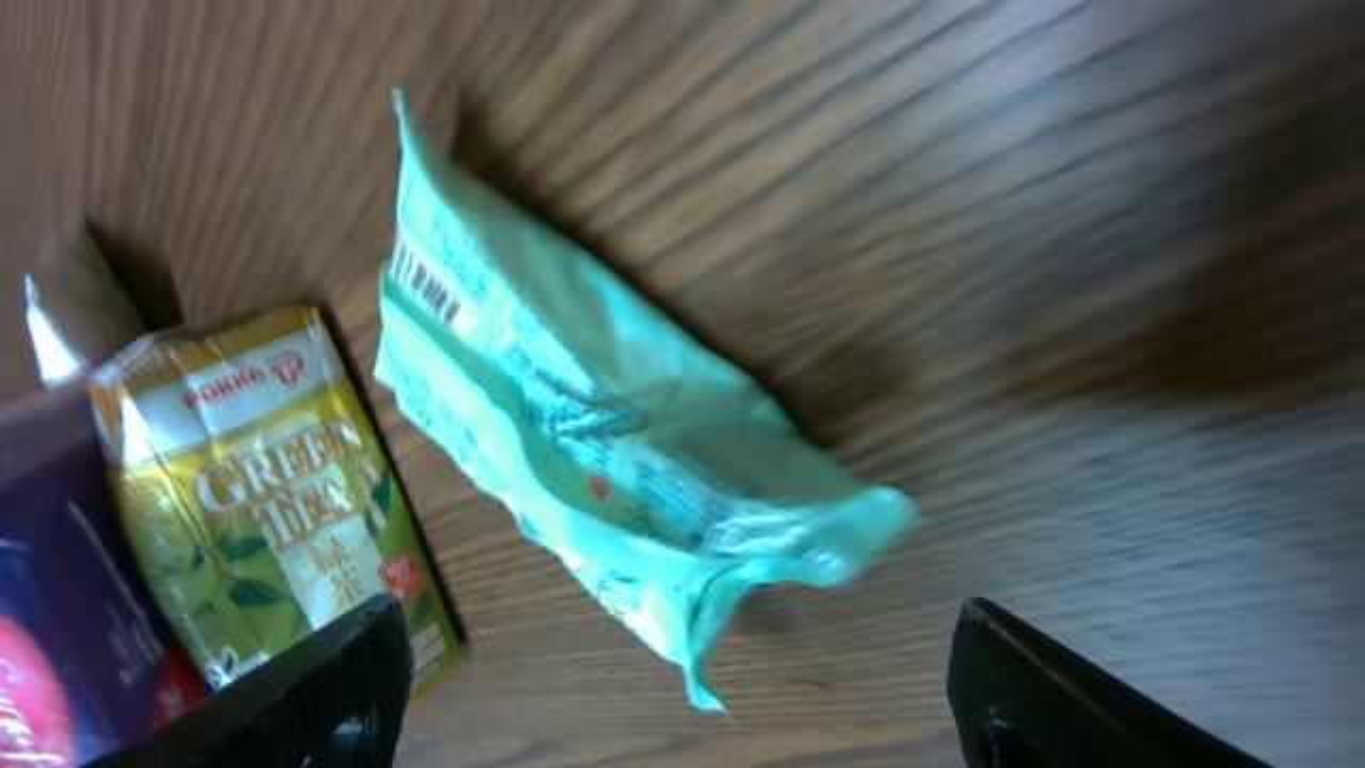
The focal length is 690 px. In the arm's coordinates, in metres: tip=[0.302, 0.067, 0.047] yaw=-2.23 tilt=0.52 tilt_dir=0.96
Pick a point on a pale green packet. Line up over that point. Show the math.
Pale green packet: at (647, 461)
Going straight down, the gripper lands at: (749, 537)
Offset right in the image ≈ -0.020 m
Offset up in the image ≈ 0.008 m
Image right, in the arm's axes = (cos(yaw), sin(yaw)) = (cos(-2.23), sin(-2.23)) = (-0.612, -0.790)
Image up, in the arm's axes = (-sin(yaw), cos(yaw)) = (0.790, -0.612)
Move = offset right * image right + offset up * image up = -0.020 * (-0.612, -0.790) + 0.008 * (0.790, -0.612) = (0.019, 0.011) m
Goal = tip + move = (0.302, 0.067) + (0.019, 0.011) = (0.321, 0.078) m
Length of the move = sqrt(0.019^2 + 0.011^2) = 0.022 m
Lined up before the move (within 0.02 m)? 0.022 >= 0.02, so no
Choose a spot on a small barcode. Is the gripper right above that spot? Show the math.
Small barcode: at (410, 269)
Going straight down, the gripper lands at: (749, 537)
Offset right in the image ≈ -0.080 m
Offset up in the image ≈ 0.032 m
Image right, in the arm's axes = (cos(yaw), sin(yaw)) = (cos(-2.23), sin(-2.23)) = (-0.612, -0.790)
Image up, in the arm's axes = (-sin(yaw), cos(yaw)) = (0.790, -0.612)
Move = offset right * image right + offset up * image up = -0.080 * (-0.612, -0.790) + 0.032 * (0.790, -0.612) = (0.074, 0.044) m
Goal = tip + move = (0.302, 0.067) + (0.074, 0.044) = (0.376, 0.111) m
Length of the move = sqrt(0.074^2 + 0.044^2) = 0.086 m
Lined up (within 0.02 m)? 0.086 >= 0.02, so no
